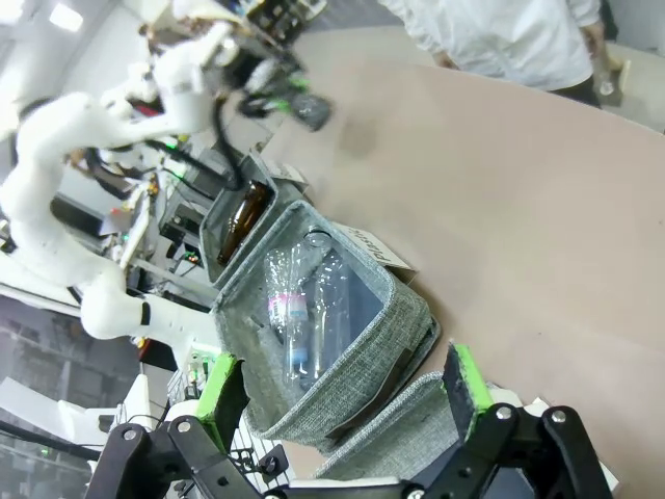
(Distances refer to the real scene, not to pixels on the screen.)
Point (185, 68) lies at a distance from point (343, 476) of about 65.0 centimeters.
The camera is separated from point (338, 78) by 83.1 centimeters.
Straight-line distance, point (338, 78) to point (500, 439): 88.5 centimeters.
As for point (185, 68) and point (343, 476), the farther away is point (185, 68).
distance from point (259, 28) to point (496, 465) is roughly 521.5 centimeters
